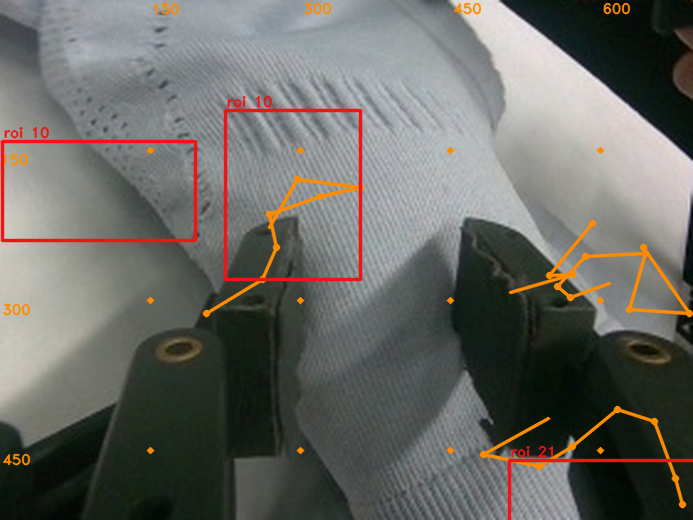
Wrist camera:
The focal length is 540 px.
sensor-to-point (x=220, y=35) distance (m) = 0.13
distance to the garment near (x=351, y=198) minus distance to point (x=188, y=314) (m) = -0.03
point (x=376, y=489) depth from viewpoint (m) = 0.10
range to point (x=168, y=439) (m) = 0.05
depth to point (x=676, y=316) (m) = 0.26
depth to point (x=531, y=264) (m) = 0.08
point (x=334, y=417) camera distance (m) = 0.10
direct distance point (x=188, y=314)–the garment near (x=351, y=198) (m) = 0.06
